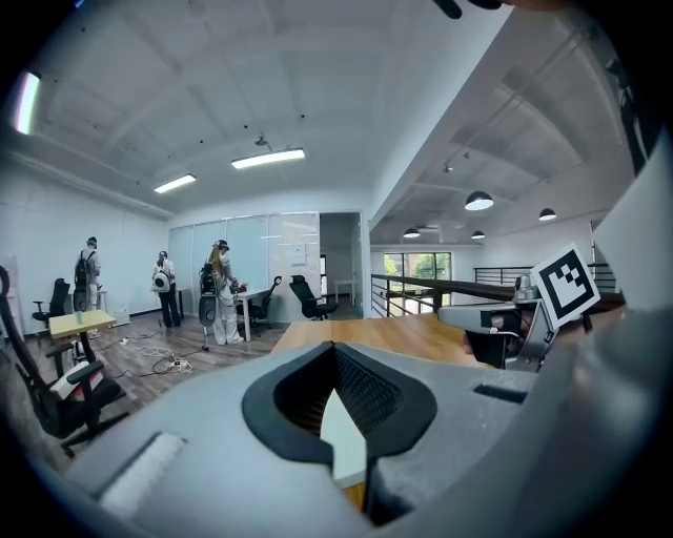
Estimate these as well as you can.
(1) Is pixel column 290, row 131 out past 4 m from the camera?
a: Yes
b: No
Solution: b
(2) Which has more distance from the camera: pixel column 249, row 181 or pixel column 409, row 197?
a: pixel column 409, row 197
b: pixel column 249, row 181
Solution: a
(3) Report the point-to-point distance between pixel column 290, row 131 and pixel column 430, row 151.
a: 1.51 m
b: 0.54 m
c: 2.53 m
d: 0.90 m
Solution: c
